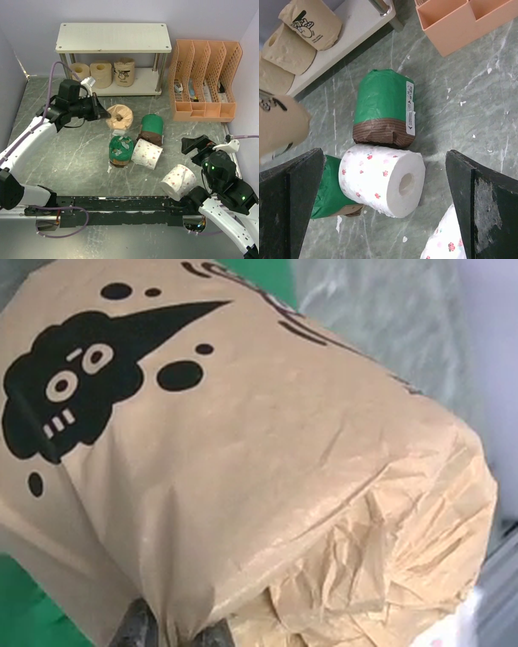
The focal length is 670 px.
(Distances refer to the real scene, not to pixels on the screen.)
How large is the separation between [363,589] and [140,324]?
79mm

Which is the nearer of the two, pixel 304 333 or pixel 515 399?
pixel 304 333

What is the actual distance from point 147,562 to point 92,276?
0.08 m

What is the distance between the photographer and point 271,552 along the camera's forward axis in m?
0.12

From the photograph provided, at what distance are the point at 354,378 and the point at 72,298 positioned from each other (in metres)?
0.07

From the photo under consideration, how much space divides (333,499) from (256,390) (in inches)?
1.19

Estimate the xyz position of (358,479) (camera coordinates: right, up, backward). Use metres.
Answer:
(0.020, -0.006, -0.135)

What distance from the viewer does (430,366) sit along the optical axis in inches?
26.54

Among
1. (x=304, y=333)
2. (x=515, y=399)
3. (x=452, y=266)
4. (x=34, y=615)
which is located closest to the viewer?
(x=304, y=333)

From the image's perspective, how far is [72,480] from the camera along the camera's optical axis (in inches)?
5.57

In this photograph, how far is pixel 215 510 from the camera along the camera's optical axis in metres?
0.13

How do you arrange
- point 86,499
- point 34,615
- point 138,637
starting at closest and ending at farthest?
point 138,637 < point 86,499 < point 34,615

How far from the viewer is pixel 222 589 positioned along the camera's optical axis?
0.12 meters

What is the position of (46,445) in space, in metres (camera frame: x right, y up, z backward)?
(-0.047, 0.002, -0.146)

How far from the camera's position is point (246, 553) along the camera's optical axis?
0.400 ft

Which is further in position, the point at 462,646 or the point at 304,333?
the point at 462,646

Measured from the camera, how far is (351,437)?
0.462ft

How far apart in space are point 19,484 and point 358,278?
0.49 m

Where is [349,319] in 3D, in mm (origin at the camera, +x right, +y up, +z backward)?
(76, 111, -586)

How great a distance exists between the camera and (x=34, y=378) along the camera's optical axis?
0.504ft

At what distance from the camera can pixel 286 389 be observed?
14.7 centimetres

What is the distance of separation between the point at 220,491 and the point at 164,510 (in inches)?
0.45

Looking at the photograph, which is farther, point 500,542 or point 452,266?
point 500,542
